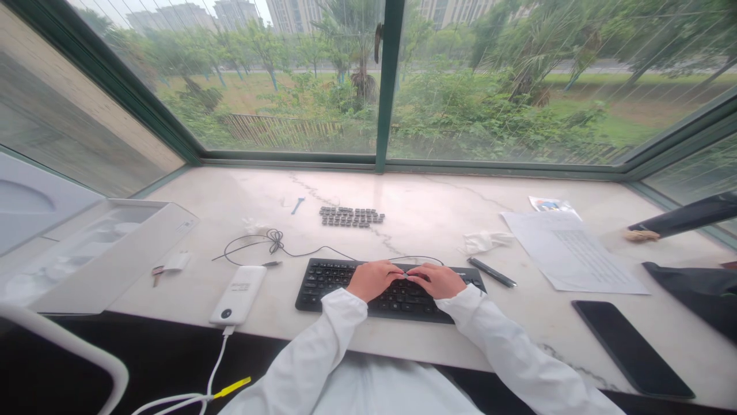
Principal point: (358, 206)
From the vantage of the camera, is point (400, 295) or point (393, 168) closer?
point (400, 295)

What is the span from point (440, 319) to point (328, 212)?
1.554ft

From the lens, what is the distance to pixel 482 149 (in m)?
3.80

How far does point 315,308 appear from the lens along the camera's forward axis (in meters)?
0.40

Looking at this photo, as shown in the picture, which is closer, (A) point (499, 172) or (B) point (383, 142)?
(B) point (383, 142)

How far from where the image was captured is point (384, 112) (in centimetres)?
54.6

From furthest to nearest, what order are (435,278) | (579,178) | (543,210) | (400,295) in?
(579,178) → (543,210) → (400,295) → (435,278)

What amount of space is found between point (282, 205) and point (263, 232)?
0.16m

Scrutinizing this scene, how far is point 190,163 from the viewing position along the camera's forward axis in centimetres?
92.9

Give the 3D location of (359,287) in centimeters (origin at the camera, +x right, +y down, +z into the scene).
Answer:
(0.2, 21.1, 35.0)

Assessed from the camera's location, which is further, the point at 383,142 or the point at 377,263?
the point at 383,142

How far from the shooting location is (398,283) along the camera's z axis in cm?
43.0

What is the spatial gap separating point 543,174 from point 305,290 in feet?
3.46

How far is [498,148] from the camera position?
12.023 feet

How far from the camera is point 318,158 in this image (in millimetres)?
1031

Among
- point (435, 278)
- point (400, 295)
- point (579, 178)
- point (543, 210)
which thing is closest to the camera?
point (435, 278)

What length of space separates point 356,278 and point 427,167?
2.146ft

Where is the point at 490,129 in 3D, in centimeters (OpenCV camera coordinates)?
(269.6, -208.0, 364.5)

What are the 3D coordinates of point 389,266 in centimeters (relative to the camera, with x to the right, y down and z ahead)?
(6.8, 17.6, 39.6)

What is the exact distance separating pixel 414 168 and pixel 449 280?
1.984ft

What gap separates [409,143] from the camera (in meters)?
4.38

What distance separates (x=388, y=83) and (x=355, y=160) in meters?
0.62

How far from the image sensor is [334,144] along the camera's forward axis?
644.5cm
